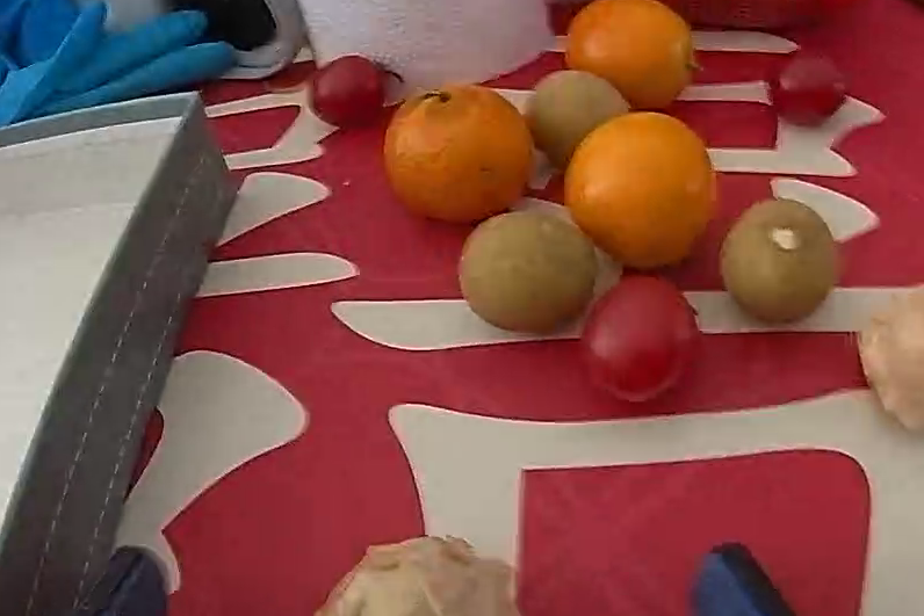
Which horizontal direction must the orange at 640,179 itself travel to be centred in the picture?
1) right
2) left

2

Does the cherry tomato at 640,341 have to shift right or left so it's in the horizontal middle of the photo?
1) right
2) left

2

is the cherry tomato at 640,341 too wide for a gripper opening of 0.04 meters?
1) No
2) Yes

1

